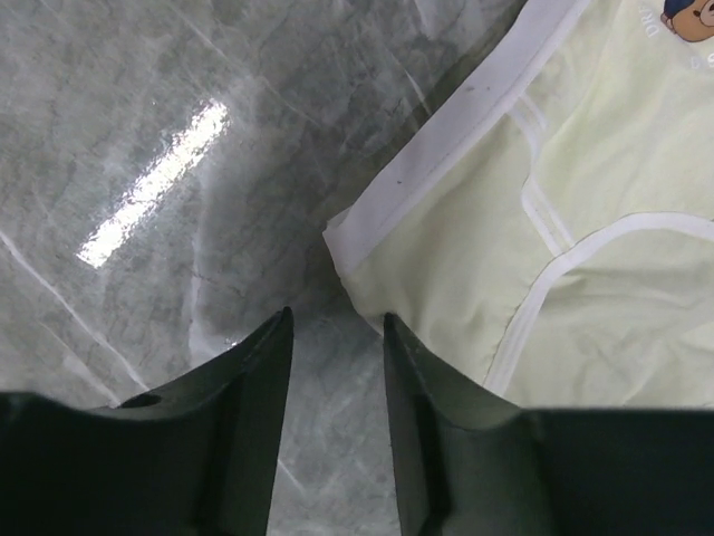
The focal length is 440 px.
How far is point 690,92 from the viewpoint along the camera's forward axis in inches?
5.95

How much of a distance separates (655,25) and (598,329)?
11.0 cm

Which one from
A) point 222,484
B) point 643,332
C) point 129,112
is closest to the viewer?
point 222,484

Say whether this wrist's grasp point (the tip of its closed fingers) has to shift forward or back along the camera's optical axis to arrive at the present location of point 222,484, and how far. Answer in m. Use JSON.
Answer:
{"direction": "back", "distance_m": 0.076}

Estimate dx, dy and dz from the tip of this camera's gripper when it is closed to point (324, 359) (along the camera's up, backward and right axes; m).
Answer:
(-0.016, -0.017, -0.006)

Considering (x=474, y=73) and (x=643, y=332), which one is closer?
(x=474, y=73)

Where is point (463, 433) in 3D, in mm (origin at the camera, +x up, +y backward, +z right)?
(-16, -41, 10)

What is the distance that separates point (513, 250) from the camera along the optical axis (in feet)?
0.518

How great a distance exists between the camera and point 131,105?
0.128m

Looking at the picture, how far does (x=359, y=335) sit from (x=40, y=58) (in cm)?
13.0

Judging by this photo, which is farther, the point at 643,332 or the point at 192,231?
the point at 643,332

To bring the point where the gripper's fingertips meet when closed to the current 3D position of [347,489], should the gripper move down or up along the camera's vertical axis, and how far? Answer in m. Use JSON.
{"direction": "down", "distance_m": 0.078}

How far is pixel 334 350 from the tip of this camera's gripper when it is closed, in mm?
21

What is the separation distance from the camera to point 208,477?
0.066 meters

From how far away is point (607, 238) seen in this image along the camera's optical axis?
0.161 m

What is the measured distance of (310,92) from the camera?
13.5 centimetres

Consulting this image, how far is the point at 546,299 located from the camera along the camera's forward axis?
16.8 centimetres

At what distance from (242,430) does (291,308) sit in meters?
0.068

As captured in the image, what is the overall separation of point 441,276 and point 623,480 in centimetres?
12.9

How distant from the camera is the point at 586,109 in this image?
148mm

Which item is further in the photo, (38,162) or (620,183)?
(620,183)

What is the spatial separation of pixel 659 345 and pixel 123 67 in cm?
22.9

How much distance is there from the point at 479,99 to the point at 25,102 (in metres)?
0.134

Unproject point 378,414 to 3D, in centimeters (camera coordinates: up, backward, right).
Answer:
(-5.9, -17.9, 1.0)

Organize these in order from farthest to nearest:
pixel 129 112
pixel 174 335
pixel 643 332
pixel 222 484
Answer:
pixel 643 332 → pixel 174 335 → pixel 129 112 → pixel 222 484

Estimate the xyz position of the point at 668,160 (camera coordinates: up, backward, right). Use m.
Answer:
(0.040, -0.156, 0.113)

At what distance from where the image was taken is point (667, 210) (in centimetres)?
16.2
